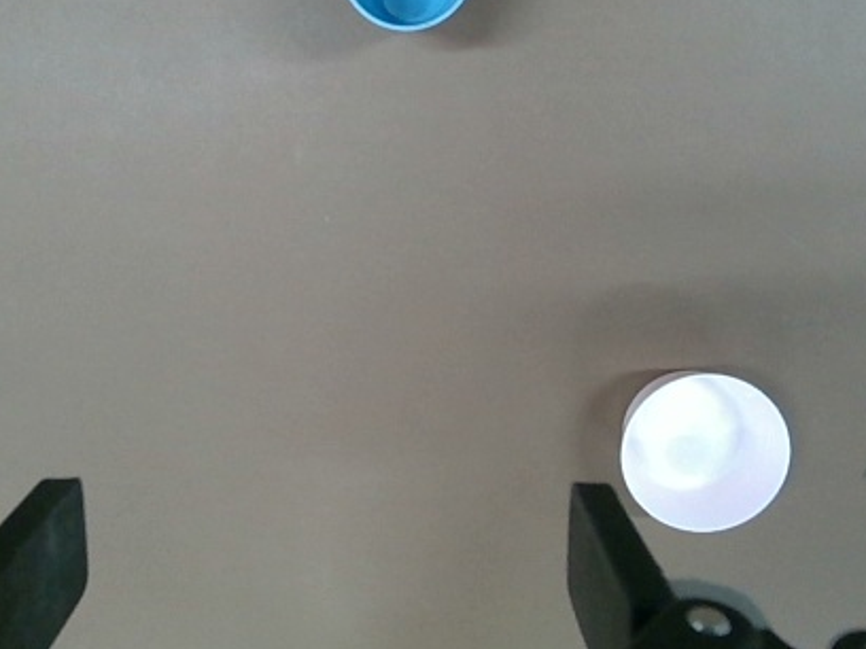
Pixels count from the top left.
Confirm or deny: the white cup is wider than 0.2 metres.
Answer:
No
